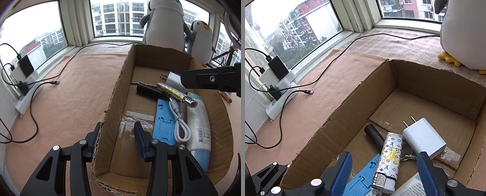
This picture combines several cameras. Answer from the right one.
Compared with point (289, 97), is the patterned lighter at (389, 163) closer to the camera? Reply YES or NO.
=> YES
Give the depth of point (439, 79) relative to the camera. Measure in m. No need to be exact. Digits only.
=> 0.18
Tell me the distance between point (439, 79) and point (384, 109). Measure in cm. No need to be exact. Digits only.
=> 10
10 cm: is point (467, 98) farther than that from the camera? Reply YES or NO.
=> YES
